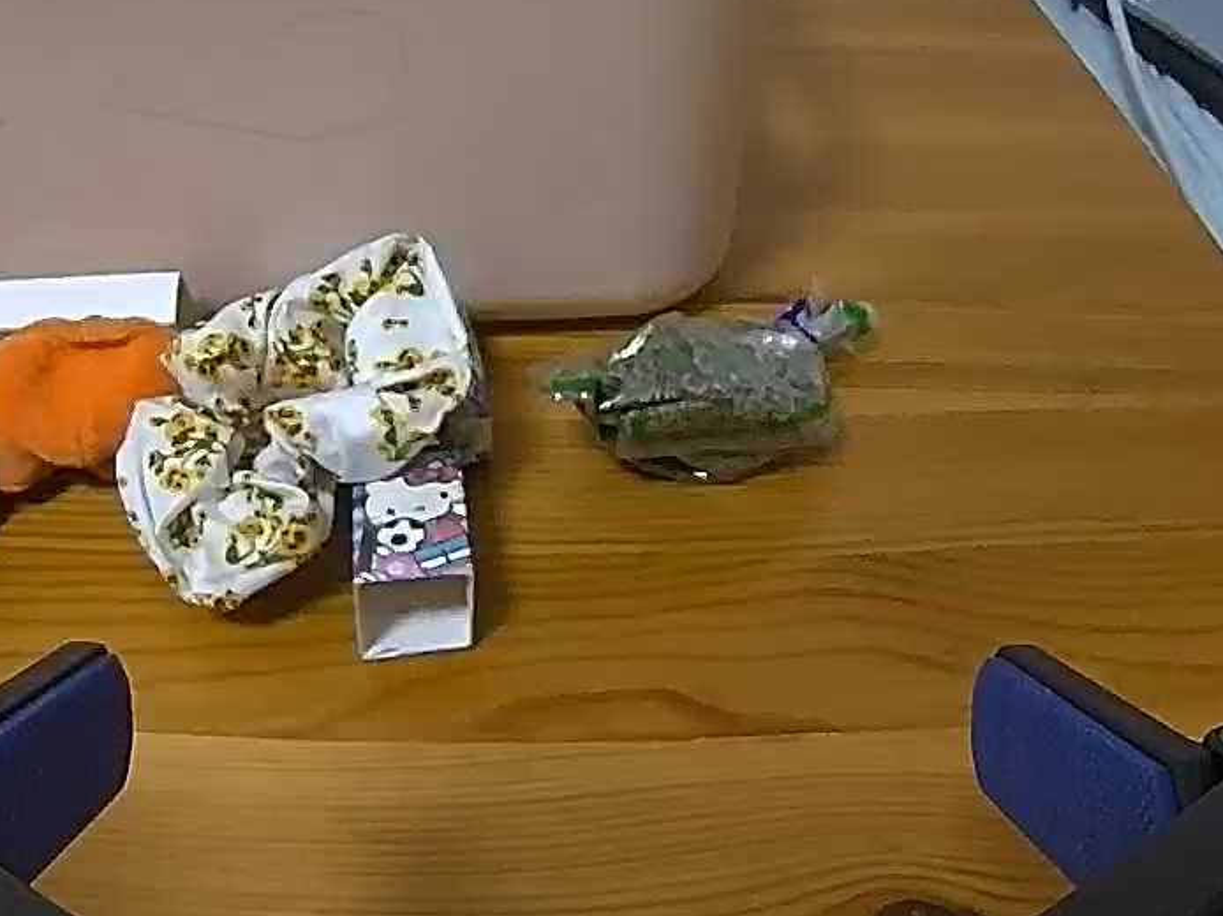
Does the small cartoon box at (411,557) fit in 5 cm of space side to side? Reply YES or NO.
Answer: YES.
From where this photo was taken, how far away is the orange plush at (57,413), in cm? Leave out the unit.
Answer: 28.5
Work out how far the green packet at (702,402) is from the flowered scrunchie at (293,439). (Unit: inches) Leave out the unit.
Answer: 3.5
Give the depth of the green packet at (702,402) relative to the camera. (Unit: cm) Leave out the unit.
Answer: 28.9
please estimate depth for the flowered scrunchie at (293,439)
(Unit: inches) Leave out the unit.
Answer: 10.4
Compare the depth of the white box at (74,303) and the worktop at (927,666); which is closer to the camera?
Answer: worktop
